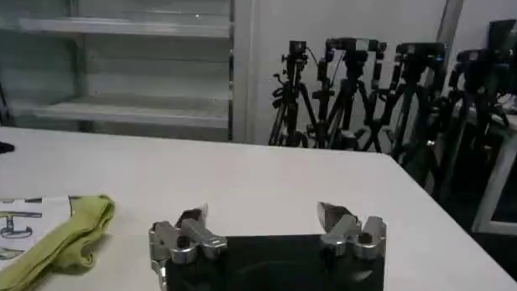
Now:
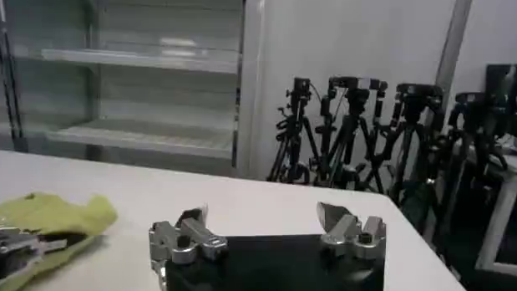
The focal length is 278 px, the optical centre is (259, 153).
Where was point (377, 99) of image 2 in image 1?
[376, 62]
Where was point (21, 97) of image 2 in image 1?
[2, 74]
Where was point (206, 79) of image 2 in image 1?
[198, 47]
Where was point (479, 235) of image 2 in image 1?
[477, 195]
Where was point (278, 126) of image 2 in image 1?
[274, 94]
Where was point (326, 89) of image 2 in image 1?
[323, 52]
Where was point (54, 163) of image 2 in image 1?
[43, 137]
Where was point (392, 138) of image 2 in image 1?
[391, 102]
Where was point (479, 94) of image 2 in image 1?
[482, 51]
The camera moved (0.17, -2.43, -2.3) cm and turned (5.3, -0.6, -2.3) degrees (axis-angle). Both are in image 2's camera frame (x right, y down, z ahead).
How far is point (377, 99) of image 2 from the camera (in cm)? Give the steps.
In image 1: (376, 62)
Lens distortion: small
Corrected for the turn = (376, 62) rotated by (-5.3, 0.6, 2.3) degrees = (379, 94)
Parallax in y = 94 - 99 = -5 px, too small to triangulate
Depth ≈ 134.5 cm
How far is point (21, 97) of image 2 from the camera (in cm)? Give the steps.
In image 1: (2, 74)
Lens distortion: small
Corrected for the turn = (2, 74) rotated by (-5.3, 0.6, 2.3) degrees = (16, 92)
Parallax in x = 16 - 21 = -5 px, too small to triangulate
Depth ≈ 117.6 cm
